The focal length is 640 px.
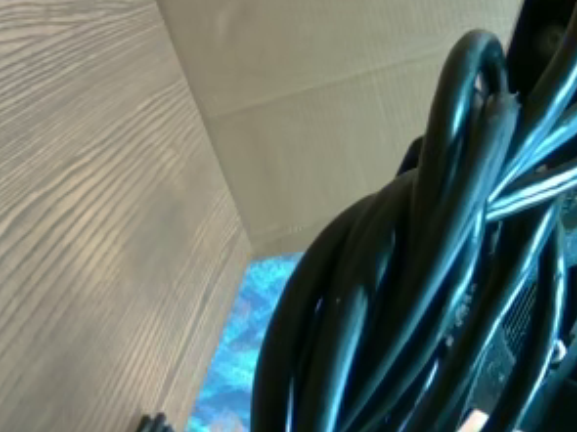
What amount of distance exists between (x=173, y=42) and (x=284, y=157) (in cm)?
19.7

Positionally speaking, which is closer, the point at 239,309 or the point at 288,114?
the point at 288,114

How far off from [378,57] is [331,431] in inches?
28.43

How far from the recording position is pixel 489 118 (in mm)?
94

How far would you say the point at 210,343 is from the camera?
680 millimetres

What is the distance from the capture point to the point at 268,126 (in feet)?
2.684

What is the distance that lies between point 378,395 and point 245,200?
0.776 meters

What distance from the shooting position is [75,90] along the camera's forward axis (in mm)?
546

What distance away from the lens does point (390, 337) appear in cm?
9.0

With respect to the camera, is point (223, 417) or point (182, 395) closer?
point (182, 395)

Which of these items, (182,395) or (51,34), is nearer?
(51,34)

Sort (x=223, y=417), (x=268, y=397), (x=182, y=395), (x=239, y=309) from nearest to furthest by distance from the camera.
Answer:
(x=268, y=397), (x=182, y=395), (x=239, y=309), (x=223, y=417)

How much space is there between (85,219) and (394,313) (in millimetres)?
456

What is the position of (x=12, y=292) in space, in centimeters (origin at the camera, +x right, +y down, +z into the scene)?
(-17.9, 5.0, 40.8)

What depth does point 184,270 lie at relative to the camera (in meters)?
0.664

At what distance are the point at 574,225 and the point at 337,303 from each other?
0.303 ft

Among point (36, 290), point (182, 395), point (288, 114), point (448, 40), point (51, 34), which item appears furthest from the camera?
point (288, 114)

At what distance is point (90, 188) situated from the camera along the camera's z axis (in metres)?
0.531

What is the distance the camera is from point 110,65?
0.617 metres

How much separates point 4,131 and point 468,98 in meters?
0.412

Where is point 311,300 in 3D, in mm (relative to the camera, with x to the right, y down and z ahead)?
(3, 12, 91)

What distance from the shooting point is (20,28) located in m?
0.491

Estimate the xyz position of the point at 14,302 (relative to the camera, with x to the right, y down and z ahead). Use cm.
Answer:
(-17.8, 5.6, 40.8)
